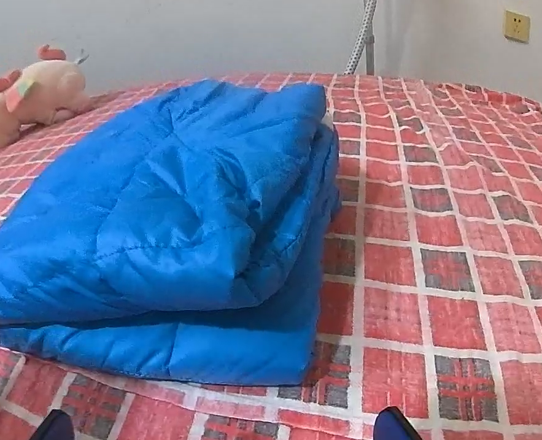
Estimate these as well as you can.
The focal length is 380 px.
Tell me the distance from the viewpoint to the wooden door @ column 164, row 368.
no wooden door in this image
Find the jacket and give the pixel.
column 162, row 230
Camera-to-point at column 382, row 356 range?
roughly 21.0 centimeters
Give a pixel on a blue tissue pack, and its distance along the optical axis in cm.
not in frame
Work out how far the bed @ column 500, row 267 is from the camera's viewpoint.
roughly 26.7 centimeters
